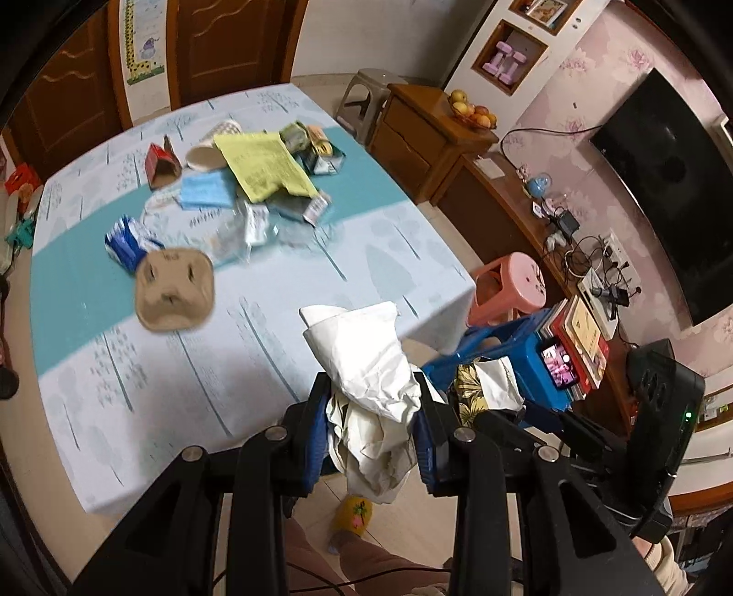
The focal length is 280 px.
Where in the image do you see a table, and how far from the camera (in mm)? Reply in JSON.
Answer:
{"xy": [403, 257], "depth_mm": 397}

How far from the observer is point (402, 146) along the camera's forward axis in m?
1.260

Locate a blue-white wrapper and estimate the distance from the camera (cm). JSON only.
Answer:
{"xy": [126, 243], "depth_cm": 25.9}

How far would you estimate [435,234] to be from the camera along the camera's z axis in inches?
17.10

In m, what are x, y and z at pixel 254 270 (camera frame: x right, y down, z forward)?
(-0.137, -0.049, 0.327)

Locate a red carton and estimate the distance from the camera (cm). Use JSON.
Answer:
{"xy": [161, 163], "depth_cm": 30.3}

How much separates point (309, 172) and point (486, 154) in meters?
1.263

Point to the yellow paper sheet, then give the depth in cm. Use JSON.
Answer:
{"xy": [264, 165], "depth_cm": 31.9}

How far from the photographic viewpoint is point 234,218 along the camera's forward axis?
34.6 centimetres

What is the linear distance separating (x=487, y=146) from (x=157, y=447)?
161.3cm

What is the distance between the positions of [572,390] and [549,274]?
0.641 meters

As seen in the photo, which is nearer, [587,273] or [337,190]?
[337,190]

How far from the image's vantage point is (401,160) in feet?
4.340

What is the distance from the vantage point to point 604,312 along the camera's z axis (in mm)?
1003

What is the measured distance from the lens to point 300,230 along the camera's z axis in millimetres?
366

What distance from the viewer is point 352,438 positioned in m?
0.100

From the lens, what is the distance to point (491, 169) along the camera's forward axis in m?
1.187

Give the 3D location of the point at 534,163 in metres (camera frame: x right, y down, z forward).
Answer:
(0.919, -0.799, 1.187)

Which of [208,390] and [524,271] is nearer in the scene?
[208,390]

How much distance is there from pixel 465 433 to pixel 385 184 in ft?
1.473

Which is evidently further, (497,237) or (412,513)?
(497,237)
